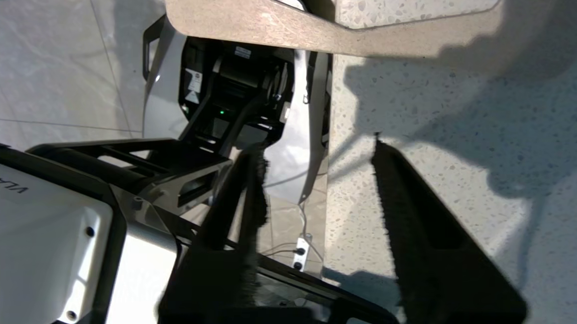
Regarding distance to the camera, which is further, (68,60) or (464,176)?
(68,60)

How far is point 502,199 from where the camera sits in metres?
0.229

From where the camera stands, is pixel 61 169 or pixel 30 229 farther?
pixel 61 169

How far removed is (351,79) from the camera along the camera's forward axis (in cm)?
21.3

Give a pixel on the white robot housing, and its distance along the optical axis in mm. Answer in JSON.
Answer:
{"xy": [28, 221], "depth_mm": 258}

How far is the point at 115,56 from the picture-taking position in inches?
58.45

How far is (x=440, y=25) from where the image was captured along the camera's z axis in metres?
0.182

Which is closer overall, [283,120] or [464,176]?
[464,176]

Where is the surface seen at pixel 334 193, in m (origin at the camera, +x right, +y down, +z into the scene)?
(0.037, 0.026, 0.262)

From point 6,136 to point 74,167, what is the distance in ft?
7.114

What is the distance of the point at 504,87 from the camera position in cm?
19.4

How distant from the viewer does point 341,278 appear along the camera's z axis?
0.309 meters

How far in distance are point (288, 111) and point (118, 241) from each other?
0.720 metres

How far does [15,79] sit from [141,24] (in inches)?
37.25

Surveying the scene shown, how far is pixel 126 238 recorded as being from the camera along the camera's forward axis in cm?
29.6

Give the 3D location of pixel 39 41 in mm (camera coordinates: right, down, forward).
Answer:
(-1230, -592, 1570)

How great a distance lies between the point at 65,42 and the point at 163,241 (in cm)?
168.7

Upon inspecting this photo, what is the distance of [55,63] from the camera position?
1.606 metres
